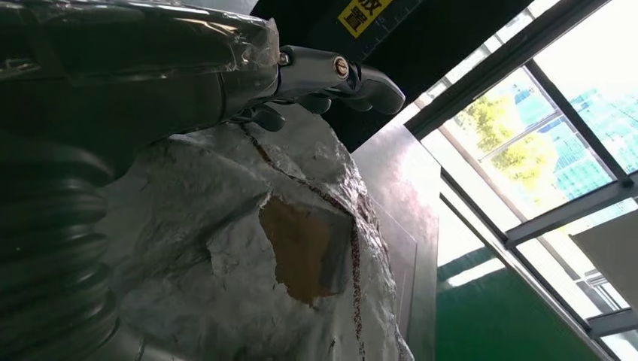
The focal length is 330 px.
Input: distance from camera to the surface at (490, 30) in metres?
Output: About 0.228 m.
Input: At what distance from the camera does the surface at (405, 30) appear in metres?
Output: It's 0.246 m away.
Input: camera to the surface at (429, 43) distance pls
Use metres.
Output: The surface at (429, 43) sits about 0.244 m away.
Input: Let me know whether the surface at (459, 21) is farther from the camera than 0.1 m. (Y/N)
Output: Y.
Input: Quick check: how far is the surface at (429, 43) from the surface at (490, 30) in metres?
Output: 0.042 m
